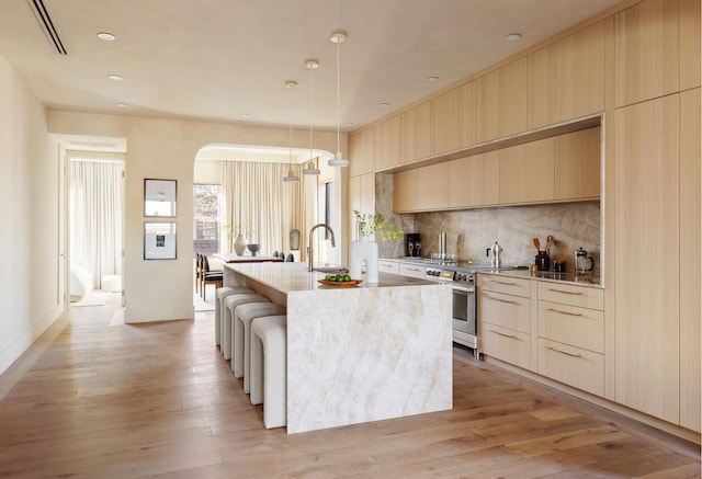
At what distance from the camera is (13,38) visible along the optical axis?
3.74 m

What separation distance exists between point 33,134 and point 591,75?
17.8ft

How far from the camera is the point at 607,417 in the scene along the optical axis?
10.3 feet

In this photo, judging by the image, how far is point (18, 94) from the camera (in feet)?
15.1

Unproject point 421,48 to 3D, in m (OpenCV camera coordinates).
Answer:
(0.57, -1.54, 3.92)

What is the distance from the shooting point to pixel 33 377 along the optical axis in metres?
3.92

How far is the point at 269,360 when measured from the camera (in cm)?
288

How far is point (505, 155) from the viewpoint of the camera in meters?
4.51

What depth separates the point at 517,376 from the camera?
13.2 ft

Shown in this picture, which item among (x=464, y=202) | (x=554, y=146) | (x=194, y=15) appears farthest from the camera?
(x=464, y=202)

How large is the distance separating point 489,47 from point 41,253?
17.6ft

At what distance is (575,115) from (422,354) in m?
2.02

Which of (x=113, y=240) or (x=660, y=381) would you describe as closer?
(x=660, y=381)

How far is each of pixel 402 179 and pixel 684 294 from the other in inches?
158

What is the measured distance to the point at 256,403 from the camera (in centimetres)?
331

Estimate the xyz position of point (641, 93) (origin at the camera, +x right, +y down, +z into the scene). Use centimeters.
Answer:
(179, -90, 299)

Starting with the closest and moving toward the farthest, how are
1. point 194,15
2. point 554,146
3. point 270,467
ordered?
point 270,467
point 194,15
point 554,146

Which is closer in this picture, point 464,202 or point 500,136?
point 500,136

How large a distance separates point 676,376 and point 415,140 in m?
3.60

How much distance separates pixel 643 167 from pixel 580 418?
1628mm

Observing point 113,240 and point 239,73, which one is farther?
point 113,240

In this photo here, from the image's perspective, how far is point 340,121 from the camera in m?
6.50

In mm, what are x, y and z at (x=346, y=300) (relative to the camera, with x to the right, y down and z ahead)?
(-30, 375, 2969)
